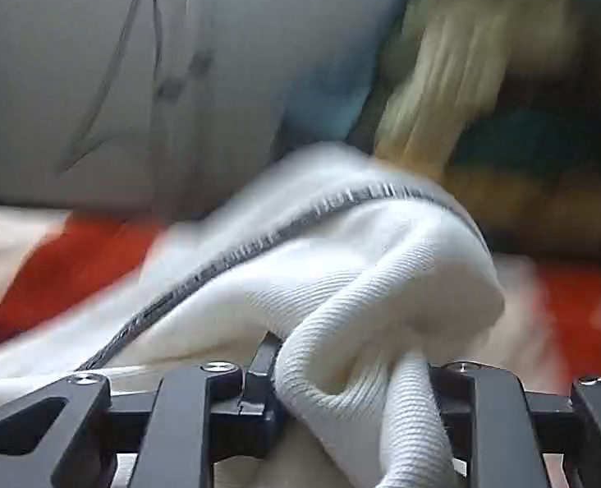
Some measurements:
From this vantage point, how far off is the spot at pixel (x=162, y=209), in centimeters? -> 168.2 centimeters
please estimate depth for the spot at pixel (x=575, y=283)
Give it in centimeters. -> 48.4 centimeters
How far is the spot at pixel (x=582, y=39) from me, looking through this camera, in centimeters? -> 120.0 centimeters
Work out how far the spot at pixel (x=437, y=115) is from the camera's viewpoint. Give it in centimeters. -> 117.1 centimeters
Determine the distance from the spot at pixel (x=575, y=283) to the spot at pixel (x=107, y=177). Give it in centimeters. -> 144.2 centimeters
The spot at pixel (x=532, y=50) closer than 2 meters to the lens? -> yes
